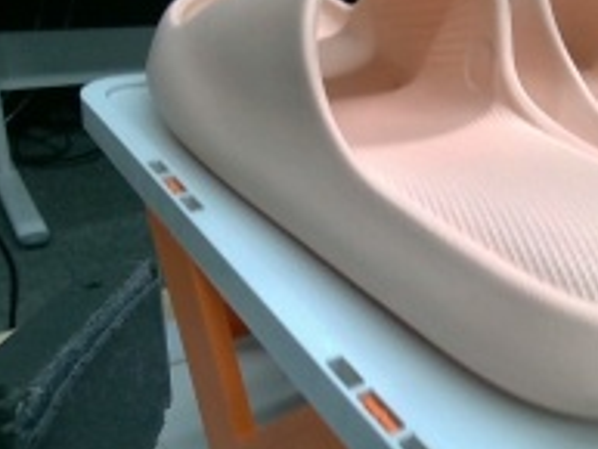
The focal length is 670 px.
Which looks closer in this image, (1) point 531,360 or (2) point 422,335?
(1) point 531,360

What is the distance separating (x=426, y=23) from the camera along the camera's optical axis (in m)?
0.249

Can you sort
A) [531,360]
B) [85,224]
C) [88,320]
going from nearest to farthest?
[88,320]
[531,360]
[85,224]

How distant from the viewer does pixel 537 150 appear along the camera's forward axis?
0.190 meters

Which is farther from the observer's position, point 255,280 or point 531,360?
point 255,280

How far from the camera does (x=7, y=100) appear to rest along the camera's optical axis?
6.776 feet

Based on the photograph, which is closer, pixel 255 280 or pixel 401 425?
pixel 401 425

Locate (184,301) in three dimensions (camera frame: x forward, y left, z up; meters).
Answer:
(0.226, 0.037, -0.026)

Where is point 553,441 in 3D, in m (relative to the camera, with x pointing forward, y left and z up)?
(0.135, -0.053, -0.046)

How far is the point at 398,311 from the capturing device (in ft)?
0.530

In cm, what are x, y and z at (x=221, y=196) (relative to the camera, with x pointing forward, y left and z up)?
(21.4, 2.3, 0.8)

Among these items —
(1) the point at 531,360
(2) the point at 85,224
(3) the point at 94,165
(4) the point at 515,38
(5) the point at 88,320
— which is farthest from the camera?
(3) the point at 94,165

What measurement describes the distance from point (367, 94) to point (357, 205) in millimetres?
106

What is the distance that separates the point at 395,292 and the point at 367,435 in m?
0.037

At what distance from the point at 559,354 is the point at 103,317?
0.092m

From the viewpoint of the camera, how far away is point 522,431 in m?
0.137

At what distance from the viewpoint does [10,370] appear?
6.9 centimetres

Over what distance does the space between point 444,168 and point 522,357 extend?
0.059 meters

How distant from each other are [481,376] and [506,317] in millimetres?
18

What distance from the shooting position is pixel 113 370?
0.264ft

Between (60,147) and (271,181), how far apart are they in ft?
6.864

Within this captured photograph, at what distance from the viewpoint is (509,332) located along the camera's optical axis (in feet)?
0.450

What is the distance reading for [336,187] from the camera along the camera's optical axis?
17.1cm
